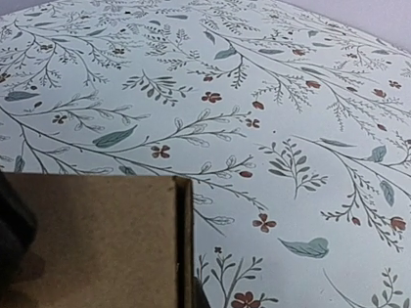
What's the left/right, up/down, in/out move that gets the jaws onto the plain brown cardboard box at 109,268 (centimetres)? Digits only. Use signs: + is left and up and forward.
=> 1.1, 4.5, -2.9
